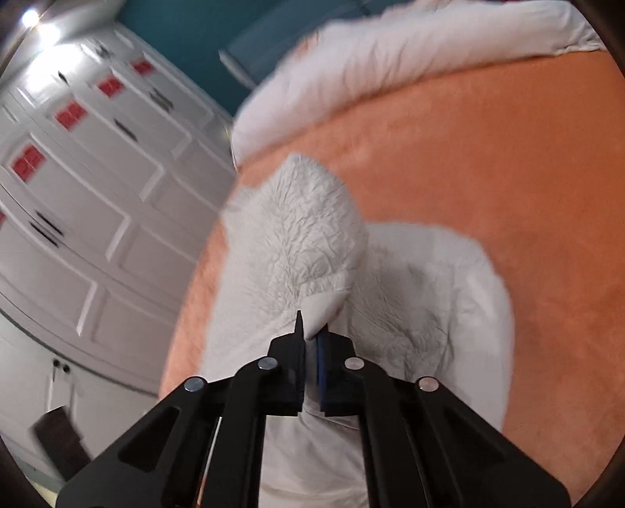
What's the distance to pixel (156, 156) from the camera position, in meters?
Estimated at 1.258 m.
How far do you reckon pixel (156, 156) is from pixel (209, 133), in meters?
0.577 m
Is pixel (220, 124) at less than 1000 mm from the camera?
No.
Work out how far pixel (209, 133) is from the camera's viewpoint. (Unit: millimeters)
The depth is 1685 mm.
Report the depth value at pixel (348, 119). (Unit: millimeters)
Maybe 699 mm.
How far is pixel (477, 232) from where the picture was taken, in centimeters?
28.4 cm from the camera.
